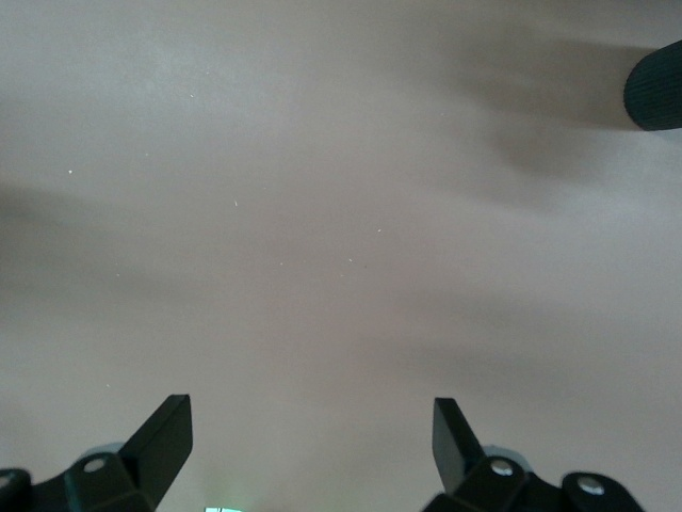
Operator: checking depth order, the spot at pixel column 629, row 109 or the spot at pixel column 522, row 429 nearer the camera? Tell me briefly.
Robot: It looks like the spot at pixel column 629, row 109 is nearer.
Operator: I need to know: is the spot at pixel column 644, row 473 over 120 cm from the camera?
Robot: no
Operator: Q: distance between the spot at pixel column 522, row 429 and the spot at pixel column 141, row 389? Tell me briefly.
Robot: 56.7 cm
